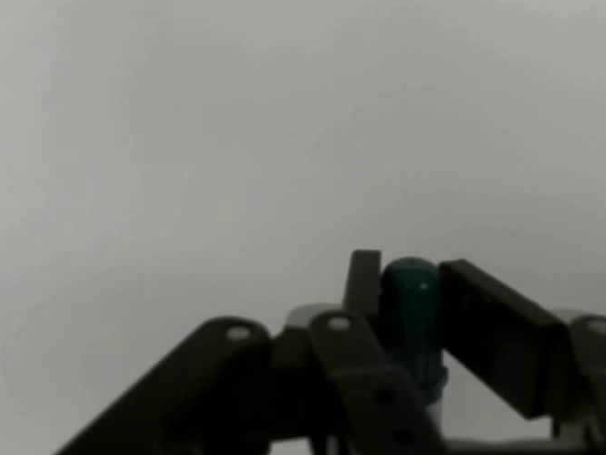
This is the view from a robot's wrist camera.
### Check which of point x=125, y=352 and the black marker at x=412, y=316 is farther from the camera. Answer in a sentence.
That would be point x=125, y=352.

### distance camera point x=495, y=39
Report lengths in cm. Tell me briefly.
Close to 26.5 centimeters.

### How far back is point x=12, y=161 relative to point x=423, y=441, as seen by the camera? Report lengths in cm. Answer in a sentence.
Point x=12, y=161 is 21.4 centimeters farther back.

